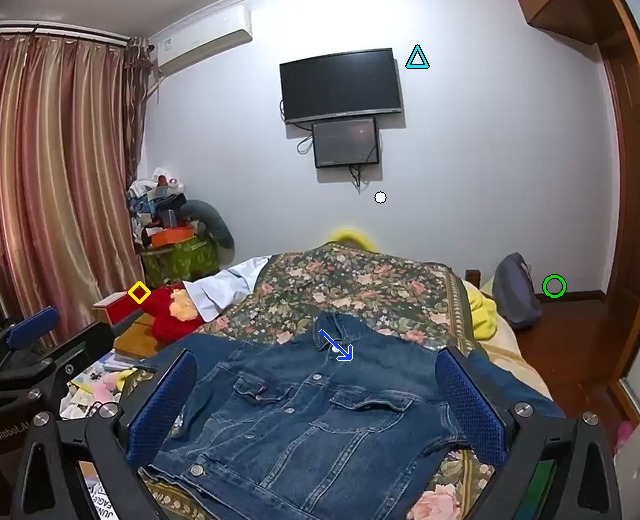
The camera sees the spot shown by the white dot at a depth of 68.7in.
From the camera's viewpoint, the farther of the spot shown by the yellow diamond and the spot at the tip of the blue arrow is the spot shown by the yellow diamond.
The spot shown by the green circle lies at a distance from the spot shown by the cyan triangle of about 73.1in.
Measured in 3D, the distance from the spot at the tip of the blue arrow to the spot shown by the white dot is 53.8in.
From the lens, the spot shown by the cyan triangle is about 54.6in away.
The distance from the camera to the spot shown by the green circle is 61.4in.
